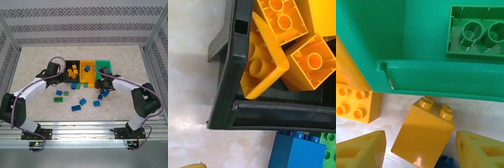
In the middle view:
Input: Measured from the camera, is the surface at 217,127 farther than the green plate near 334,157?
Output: Nope
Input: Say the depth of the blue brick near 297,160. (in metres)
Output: Close to 0.182 metres.
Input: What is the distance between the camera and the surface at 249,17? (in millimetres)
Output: The depth is 127 millimetres.
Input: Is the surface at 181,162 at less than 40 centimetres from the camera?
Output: Yep
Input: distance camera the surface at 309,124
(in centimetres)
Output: 18.7 centimetres.
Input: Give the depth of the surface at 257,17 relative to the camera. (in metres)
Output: Depth: 0.182 metres.
